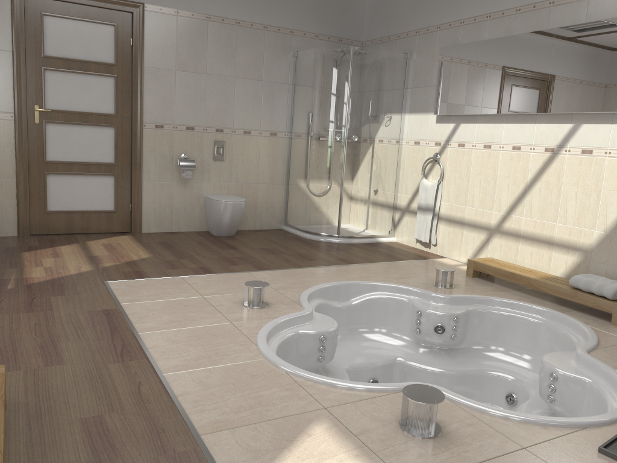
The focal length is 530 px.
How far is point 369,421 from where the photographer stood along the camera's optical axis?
1951mm

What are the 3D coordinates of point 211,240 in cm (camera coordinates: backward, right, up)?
(-510, -92, -8)

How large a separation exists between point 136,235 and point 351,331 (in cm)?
244

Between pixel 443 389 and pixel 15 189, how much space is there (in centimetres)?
409

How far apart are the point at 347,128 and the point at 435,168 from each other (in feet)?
3.07

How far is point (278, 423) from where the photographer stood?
1897 millimetres

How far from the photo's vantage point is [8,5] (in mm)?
4394

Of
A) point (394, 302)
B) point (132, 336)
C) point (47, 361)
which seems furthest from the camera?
point (394, 302)

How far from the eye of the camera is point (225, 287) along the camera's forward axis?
11.7 ft

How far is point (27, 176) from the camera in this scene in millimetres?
4672

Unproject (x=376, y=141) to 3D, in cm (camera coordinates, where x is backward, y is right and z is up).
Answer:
(-533, 68, 89)

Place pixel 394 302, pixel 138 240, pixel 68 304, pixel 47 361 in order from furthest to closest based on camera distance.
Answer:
pixel 138 240, pixel 394 302, pixel 68 304, pixel 47 361

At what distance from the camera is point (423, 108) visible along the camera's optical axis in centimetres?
521

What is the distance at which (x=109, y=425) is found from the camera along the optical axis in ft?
5.95

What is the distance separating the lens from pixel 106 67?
15.9 ft

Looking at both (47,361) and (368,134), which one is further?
(368,134)

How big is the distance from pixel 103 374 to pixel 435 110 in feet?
12.5

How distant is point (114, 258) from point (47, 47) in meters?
2.00

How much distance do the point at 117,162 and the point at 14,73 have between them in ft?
3.61

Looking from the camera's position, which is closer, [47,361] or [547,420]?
[547,420]

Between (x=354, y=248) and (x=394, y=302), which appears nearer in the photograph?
(x=394, y=302)

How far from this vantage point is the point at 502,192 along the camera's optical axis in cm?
439

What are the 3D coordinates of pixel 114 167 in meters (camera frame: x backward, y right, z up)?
(-5.03, -1.83, 0.60)
